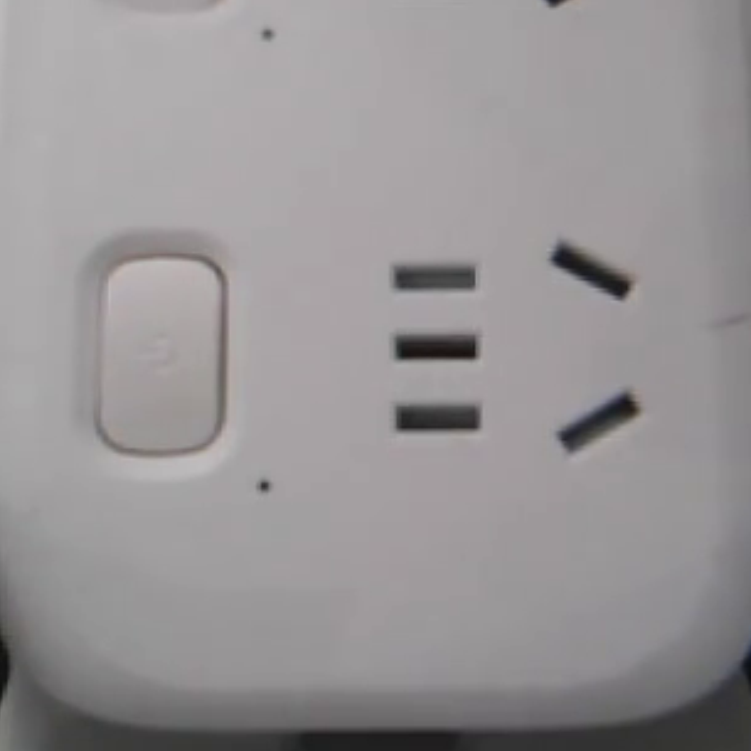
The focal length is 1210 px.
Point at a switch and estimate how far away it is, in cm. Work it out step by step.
Location: (163, 304)
Endpoints: (159, 454), (164, 257)
Size in the image = √((164 − 159)² + (454 − 257)²) = 197 px
Real size ≈ 1.8 cm
Distance = focal length × real size ÷ size in the image = 1210 × 1.8 ÷ 197 = 11.1 cm
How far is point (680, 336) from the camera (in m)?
0.108
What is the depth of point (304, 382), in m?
0.108
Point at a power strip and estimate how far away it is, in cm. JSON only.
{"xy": [382, 422], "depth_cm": 10.7}
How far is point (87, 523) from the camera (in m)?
0.105
